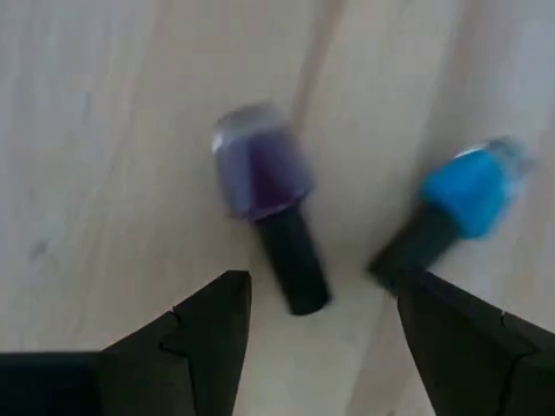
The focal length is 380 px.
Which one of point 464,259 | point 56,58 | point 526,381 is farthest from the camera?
point 464,259

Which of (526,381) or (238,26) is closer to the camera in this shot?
(526,381)

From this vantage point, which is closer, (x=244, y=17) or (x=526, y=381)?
(x=526, y=381)

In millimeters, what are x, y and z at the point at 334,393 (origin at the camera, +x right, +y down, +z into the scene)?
(22, 71, 142)

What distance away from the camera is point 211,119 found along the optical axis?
130mm

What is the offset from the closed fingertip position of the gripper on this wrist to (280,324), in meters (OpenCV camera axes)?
(-0.012, 0.022, 0.028)

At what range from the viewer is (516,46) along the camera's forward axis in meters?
0.146

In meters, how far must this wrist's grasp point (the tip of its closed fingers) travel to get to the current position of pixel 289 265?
0.014

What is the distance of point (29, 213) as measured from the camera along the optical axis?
12.3 cm

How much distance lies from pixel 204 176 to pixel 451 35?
108mm

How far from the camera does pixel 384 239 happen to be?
5.56 inches

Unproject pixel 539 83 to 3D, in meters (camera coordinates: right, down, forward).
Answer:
(0.106, -0.051, 0.148)

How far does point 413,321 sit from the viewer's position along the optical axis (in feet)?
0.306

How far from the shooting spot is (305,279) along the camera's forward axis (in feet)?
0.395

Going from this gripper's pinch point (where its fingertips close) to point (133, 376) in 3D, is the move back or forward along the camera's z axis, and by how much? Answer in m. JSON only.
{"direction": "back", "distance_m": 0.067}

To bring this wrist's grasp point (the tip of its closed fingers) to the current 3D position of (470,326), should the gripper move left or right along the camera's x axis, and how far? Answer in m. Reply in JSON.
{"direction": "right", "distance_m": 0.023}

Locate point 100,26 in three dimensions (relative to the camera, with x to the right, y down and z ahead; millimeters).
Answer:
(-58, -59, 123)

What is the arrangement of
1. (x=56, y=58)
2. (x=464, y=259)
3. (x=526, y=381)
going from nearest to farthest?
(x=526, y=381)
(x=56, y=58)
(x=464, y=259)

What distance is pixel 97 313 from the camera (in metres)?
0.127

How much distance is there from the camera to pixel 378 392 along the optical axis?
0.144 m

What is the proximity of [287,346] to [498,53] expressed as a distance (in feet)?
0.460

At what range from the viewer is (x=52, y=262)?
124mm

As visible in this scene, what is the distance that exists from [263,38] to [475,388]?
120mm

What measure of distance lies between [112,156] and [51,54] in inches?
1.44

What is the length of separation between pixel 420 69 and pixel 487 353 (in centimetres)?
11.0

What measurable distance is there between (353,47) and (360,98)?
18mm
